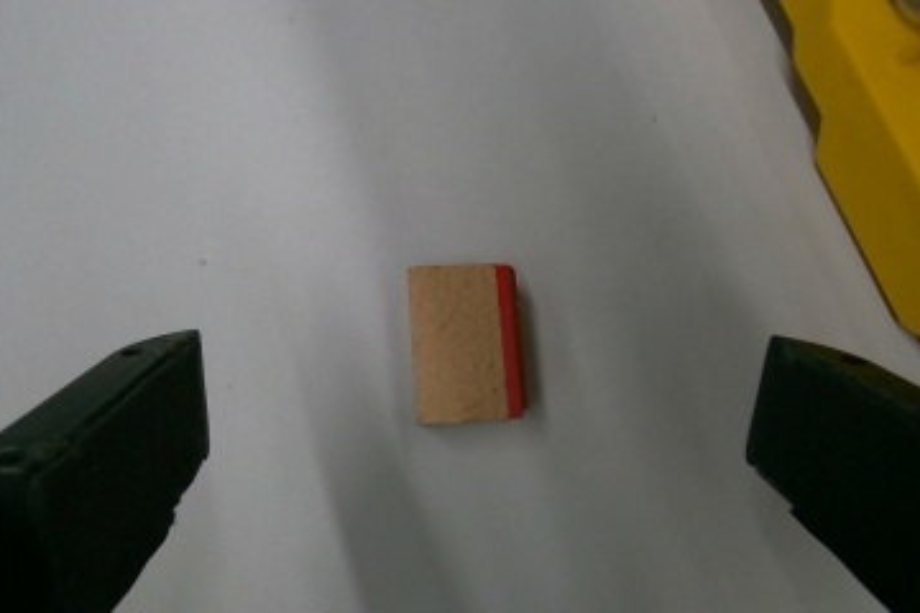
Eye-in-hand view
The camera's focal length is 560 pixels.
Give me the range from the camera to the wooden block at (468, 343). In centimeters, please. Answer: It's 12 cm away.
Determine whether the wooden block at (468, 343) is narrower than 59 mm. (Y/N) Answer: Y
